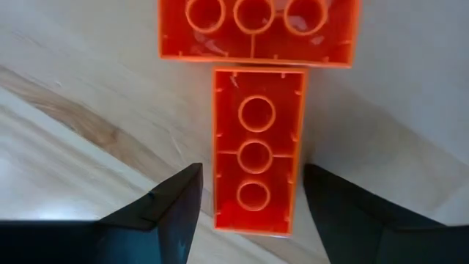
Aligning the fingers with the orange brick near [258, 149], as seen in the wrist camera, takes a vertical move of 0.7 inches up.
